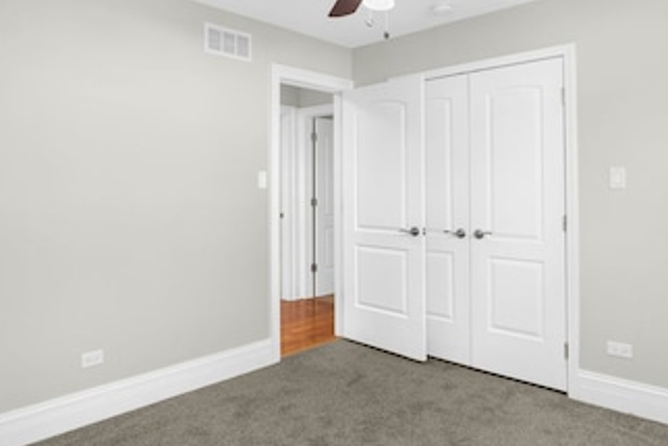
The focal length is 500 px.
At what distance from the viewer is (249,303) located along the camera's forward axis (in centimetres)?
371

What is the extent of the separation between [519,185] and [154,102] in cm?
252

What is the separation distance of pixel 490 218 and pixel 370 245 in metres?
1.03

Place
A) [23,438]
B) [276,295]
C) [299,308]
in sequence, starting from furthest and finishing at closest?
[299,308] > [276,295] > [23,438]

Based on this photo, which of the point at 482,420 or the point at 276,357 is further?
the point at 276,357

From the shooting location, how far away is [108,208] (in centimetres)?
281

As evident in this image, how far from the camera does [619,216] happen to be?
3.29m

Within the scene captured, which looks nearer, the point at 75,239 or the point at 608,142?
the point at 75,239

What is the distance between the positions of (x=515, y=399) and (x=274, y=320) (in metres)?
1.67

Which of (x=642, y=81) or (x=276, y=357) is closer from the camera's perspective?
(x=642, y=81)

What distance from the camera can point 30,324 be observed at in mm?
2498

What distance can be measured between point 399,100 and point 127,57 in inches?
85.2

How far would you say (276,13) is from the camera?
3468 mm

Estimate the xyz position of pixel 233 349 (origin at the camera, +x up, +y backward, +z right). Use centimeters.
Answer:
(-88, -359, -75)

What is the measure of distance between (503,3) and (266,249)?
7.90ft

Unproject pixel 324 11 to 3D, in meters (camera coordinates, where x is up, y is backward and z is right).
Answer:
(1.52, -3.47, -0.09)

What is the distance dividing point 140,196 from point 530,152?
2601 mm

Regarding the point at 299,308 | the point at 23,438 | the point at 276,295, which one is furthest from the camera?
the point at 299,308

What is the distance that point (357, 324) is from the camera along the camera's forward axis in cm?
446

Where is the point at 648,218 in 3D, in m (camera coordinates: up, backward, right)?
(0.05, -3.20, 1.78)

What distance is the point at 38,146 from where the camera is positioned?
8.06 ft

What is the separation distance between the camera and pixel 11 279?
2409 millimetres

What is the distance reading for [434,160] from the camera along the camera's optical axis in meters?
3.99
